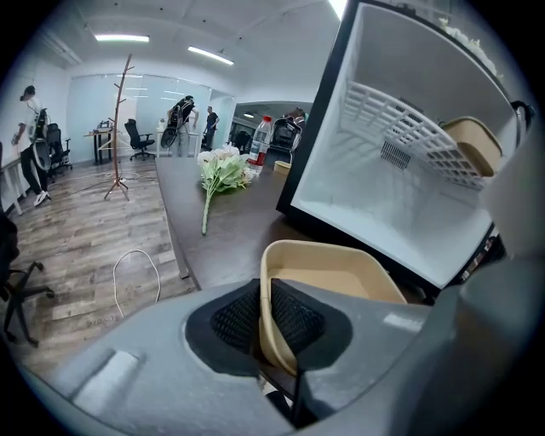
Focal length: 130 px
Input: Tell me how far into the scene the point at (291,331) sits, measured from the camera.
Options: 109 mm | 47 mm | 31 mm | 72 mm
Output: 72 mm
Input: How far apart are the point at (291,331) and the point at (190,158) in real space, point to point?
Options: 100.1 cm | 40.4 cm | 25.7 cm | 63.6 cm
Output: 63.6 cm
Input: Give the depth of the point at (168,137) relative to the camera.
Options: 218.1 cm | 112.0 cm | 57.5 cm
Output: 218.1 cm
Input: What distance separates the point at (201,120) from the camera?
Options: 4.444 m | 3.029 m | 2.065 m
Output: 3.029 m
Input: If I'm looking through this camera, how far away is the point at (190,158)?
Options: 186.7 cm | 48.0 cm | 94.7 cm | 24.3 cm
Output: 48.0 cm
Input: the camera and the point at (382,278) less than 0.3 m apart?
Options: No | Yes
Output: Yes
